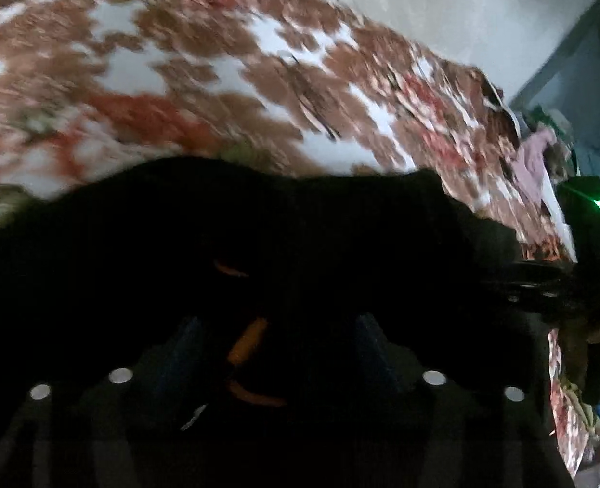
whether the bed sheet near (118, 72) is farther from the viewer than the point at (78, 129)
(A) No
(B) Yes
(B)
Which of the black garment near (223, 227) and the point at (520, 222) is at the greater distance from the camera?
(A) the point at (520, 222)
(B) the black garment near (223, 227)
(A)
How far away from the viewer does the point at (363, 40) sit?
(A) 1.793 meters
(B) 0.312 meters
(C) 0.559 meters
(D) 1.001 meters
(C)
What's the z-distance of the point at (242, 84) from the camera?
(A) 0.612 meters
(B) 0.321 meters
(B)
